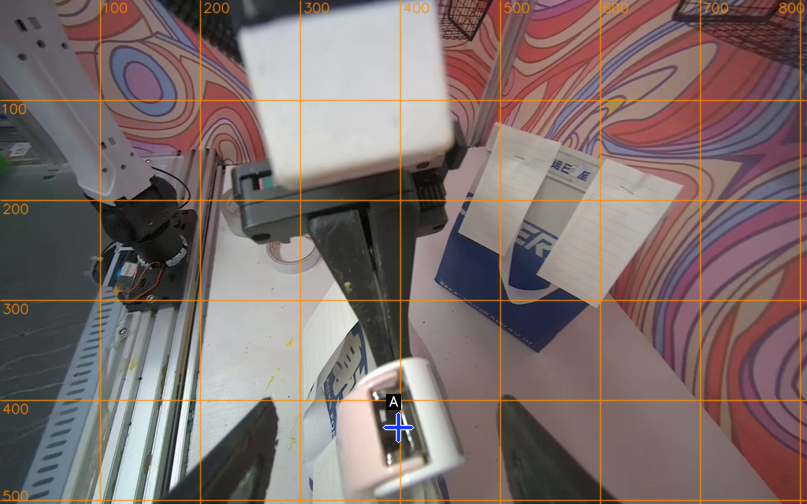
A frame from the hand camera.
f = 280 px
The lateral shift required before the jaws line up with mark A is 0.002 meters right.
